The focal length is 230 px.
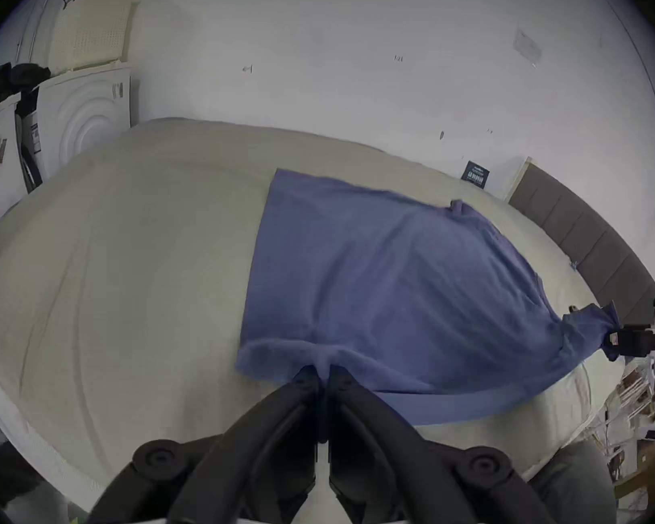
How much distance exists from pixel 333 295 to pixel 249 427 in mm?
196

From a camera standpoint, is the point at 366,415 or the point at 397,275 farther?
the point at 397,275

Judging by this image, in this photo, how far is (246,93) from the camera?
2.738 feet

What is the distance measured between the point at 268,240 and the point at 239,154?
355 millimetres

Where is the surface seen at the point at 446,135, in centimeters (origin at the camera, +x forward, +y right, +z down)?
(96.9, 61.4, -66.5)

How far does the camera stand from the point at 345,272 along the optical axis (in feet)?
0.913

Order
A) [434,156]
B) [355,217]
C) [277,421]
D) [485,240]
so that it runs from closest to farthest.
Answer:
[277,421], [355,217], [485,240], [434,156]

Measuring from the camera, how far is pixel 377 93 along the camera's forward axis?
2.805 ft

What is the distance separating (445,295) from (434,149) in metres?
1.056

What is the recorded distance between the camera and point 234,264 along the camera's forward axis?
0.255 meters

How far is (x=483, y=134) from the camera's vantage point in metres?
0.939

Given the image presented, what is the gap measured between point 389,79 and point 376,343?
3.666 ft

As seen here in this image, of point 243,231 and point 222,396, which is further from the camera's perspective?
point 243,231

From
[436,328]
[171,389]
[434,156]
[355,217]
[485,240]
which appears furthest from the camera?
[434,156]

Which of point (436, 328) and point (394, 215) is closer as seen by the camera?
point (436, 328)

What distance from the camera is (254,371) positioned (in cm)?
17.1

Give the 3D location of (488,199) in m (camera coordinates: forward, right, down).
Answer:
(0.904, 0.771, -0.308)

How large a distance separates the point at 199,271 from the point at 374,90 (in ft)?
3.505

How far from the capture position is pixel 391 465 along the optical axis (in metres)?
0.044

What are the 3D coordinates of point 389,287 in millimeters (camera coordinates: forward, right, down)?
(273, 77, 31)

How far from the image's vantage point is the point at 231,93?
0.825 m

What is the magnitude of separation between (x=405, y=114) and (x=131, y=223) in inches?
44.94

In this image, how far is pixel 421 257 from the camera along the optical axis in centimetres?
32.8
